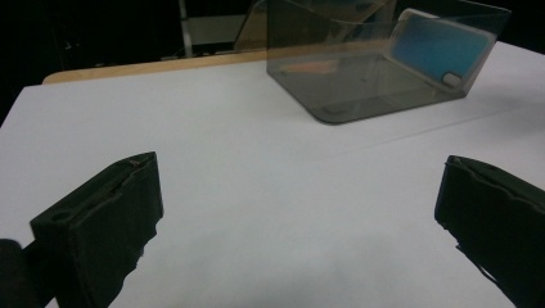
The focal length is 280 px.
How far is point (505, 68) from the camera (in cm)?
44.5
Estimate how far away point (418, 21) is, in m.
0.25
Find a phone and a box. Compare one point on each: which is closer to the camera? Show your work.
Phone: pixel (441, 48), depth ≈ 28.1 cm
Box: pixel (369, 58), depth ≈ 25.1 cm
Compare the depths: 25.1 < 28.1
Answer: box
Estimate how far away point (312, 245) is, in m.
0.18
